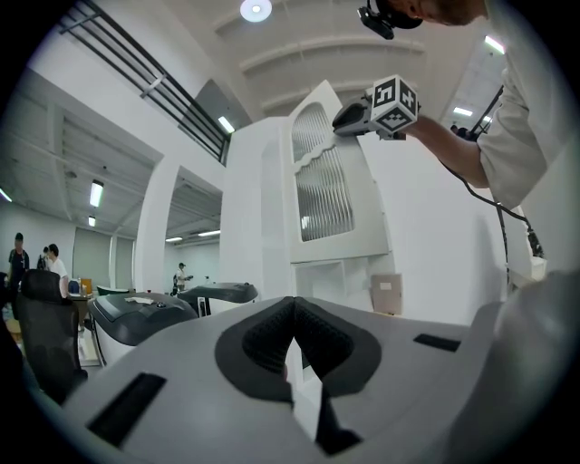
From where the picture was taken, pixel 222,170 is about 1.97 m away.
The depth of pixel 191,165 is 1.39 m.
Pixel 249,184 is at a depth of 1.78 m.
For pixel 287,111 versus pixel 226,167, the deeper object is pixel 287,111.
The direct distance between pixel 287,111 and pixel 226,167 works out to 3.94 m.
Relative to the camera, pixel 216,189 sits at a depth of 1.88 m.
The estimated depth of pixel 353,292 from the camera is 1.10 m.
